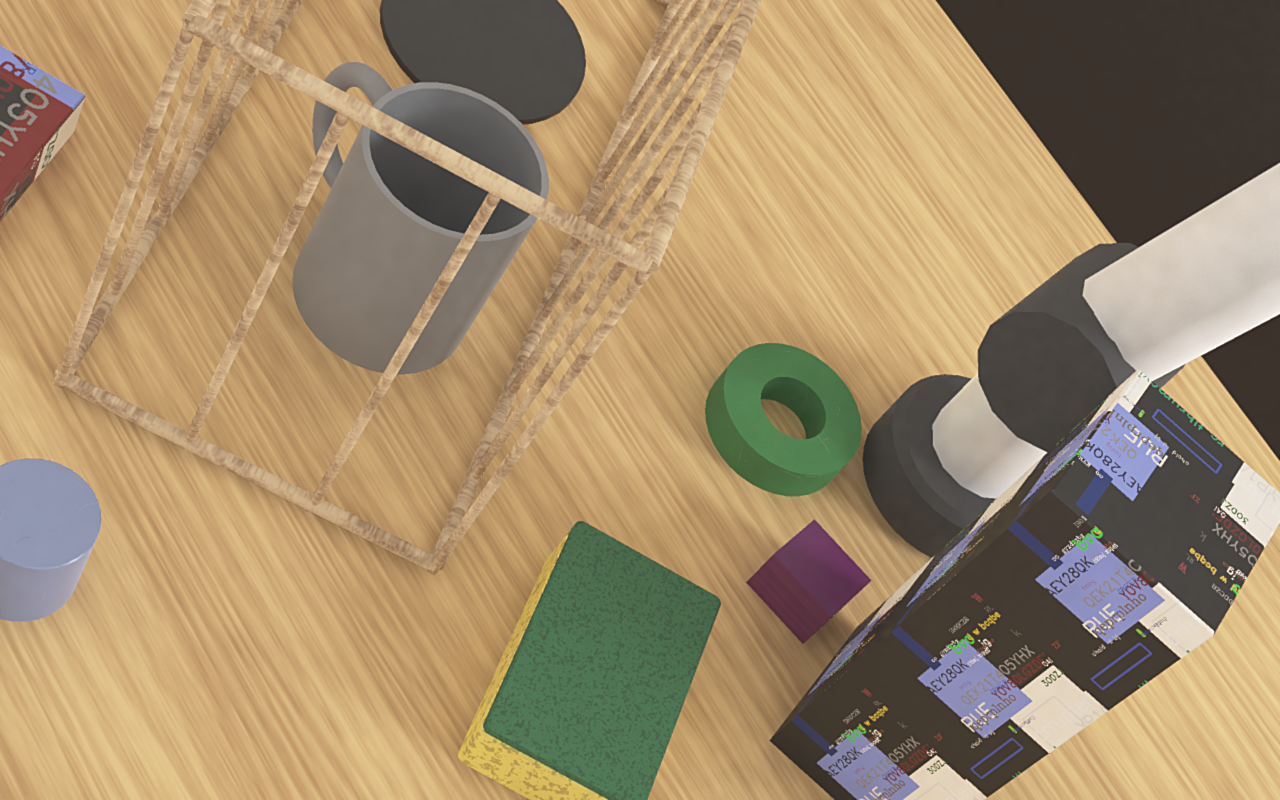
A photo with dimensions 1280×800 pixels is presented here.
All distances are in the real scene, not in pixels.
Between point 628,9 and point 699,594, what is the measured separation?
34.6 cm

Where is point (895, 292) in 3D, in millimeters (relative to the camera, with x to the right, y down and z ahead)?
(123, -52, 1009)

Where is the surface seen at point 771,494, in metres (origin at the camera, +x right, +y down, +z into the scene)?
(0.057, 0.041, 0.910)

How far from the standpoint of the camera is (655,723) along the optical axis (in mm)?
783

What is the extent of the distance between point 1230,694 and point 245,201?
493 millimetres

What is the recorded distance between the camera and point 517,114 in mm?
963

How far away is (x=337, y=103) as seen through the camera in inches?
25.29

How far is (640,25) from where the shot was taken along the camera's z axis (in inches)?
40.78

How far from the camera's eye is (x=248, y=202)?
878 mm

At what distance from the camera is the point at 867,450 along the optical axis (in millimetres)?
936

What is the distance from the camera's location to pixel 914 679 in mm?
772

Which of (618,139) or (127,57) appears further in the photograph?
(618,139)

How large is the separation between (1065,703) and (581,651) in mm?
179

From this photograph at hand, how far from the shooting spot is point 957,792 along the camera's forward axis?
794mm

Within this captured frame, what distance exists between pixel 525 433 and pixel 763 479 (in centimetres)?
19.2

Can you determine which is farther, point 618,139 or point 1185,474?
point 618,139
